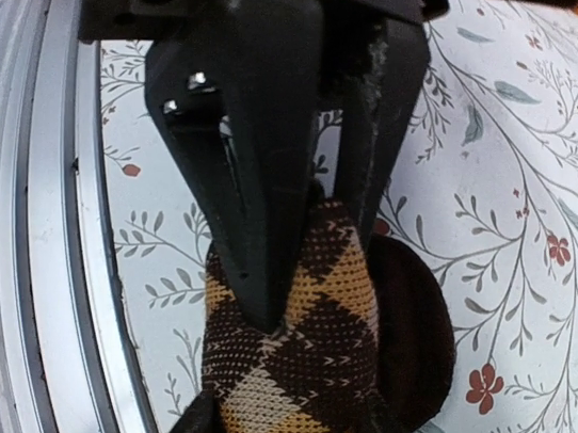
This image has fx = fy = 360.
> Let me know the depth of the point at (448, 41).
Estimated at 0.179 m.
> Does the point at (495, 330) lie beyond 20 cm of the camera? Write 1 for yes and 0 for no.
0
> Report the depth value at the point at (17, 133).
The point at (17, 133) sits about 0.152 m away.
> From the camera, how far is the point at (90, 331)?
Close to 0.120 m.
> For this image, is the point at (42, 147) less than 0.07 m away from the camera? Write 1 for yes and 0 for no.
0
